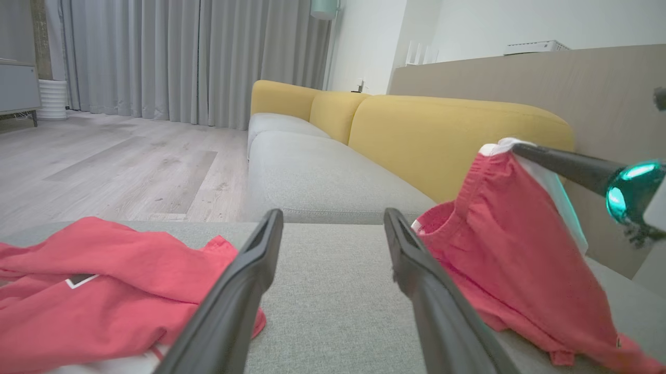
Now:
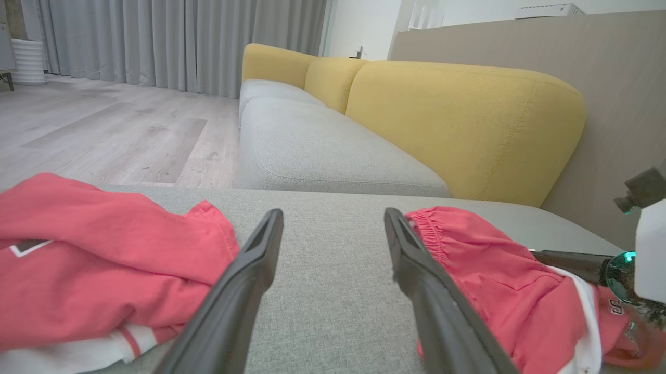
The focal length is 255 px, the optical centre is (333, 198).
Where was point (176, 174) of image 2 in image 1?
[187, 205]
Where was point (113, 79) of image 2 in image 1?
[129, 114]
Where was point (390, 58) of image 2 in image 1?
[389, 92]
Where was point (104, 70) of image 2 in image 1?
[121, 106]
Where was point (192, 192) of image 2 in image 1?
[207, 227]
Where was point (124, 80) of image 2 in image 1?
[139, 114]
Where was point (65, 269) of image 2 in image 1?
[110, 298]
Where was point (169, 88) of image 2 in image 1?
[182, 122]
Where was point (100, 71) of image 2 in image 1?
[118, 107]
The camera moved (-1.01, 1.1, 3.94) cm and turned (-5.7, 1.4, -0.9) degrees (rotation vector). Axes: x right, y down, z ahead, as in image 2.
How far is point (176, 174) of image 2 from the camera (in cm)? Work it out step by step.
In image 1: (187, 205)
Lens distortion: small
With the camera's turn undone = (187, 205) rotated by (5.7, -1.4, 0.9) degrees = (178, 177)
Shift in y = 177 - 174 = 3 px, too small to triangulate
Estimated depth ~ 114.2 cm
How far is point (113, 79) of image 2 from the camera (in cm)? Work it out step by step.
In image 1: (129, 114)
Lens distortion: too large to triangulate
Estimated depth ~ 274.6 cm
